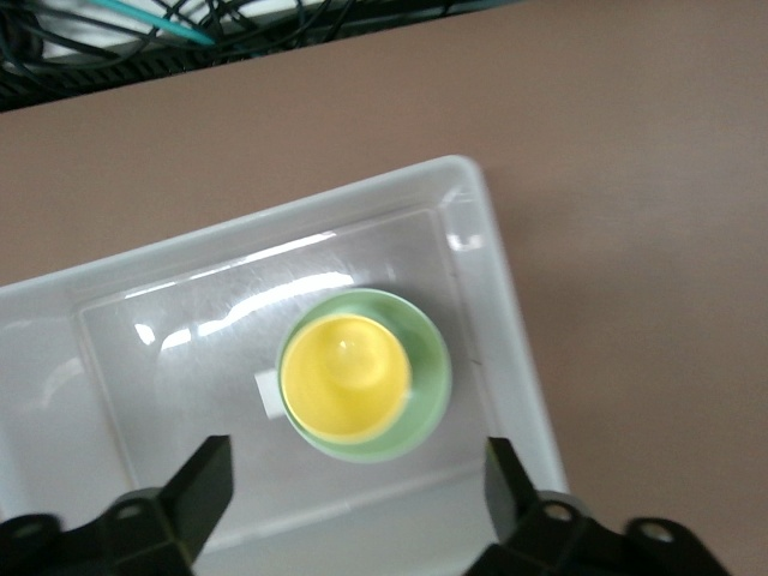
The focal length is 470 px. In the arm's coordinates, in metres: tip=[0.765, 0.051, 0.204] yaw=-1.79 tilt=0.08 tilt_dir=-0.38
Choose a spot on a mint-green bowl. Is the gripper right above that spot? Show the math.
Mint-green bowl: at (420, 336)
Where the gripper would land: (369, 390)
Error right in the image ≈ 0.035 m
Error up in the image ≈ 0.030 m
Image right, in the arm's axes = (cos(yaw), sin(yaw)) = (cos(-1.79), sin(-1.79)) = (-0.217, -0.976)
Image up, in the arm's axes = (-sin(yaw), cos(yaw)) = (0.976, -0.217)
Move = error right × image right + error up × image up = 0.035 × (-0.217, -0.976) + 0.030 × (0.976, -0.217) = (0.022, -0.041) m
New position = tip + move = (0.765, 0.051) + (0.022, -0.041) = (0.787, 0.010) m
Length of the move = √(0.022² + (-0.041)²) = 0.047 m
Lined up (within 0.02 m)? 0.047 ≥ 0.02, so no
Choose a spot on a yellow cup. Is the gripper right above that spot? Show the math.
Yellow cup: at (345, 369)
Where the gripper would land: (369, 390)
Error right in the image ≈ -0.016 m
Error up in the image ≈ 0.012 m
Image right, in the arm's axes = (cos(yaw), sin(yaw)) = (cos(-1.79), sin(-1.79)) = (-0.217, -0.976)
Image up, in the arm's axes = (-sin(yaw), cos(yaw)) = (0.976, -0.217)
Move = error right × image right + error up × image up = -0.016 × (-0.217, -0.976) + 0.012 × (0.976, -0.217) = (0.015, 0.013) m
New position = tip + move = (0.765, 0.051) + (0.015, 0.013) = (0.780, 0.064) m
Length of the move = √(0.015² + 0.013²) = 0.01985 m
Lined up (within 0.02 m)? 0.01985 < 0.02, so yes
